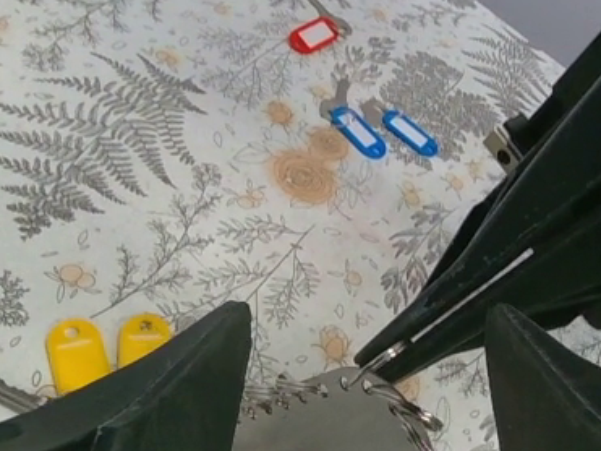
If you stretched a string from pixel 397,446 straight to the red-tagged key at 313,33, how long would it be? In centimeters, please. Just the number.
38.5
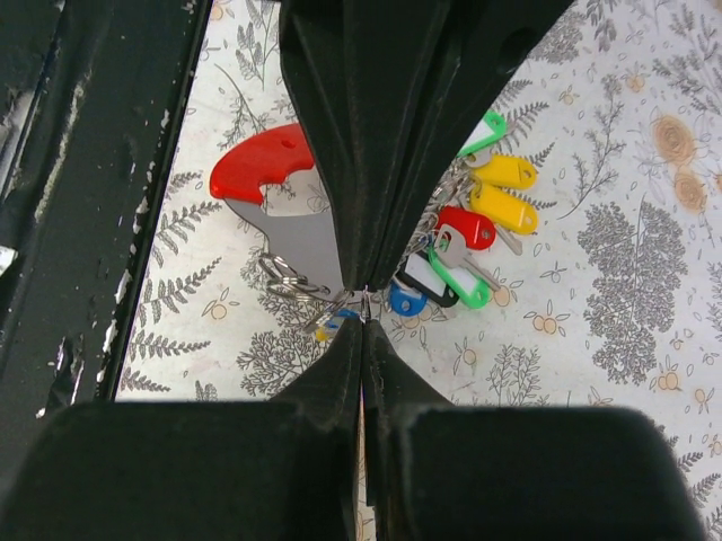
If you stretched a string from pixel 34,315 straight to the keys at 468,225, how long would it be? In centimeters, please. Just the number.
22.6
